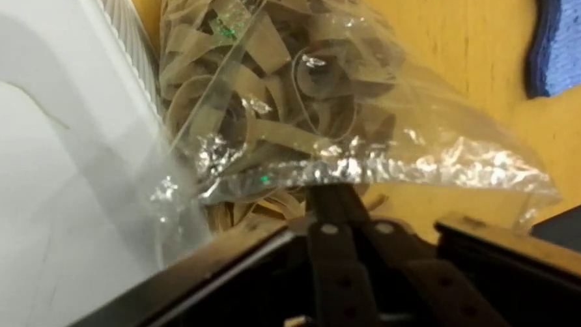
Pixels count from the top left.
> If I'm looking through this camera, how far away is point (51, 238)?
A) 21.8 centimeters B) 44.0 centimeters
A
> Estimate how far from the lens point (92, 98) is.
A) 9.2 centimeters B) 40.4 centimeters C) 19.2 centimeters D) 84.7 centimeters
C
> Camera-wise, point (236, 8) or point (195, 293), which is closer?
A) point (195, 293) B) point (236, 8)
A
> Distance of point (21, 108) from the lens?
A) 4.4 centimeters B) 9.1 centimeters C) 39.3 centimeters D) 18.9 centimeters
D
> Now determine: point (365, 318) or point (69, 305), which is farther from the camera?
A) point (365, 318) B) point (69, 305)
B
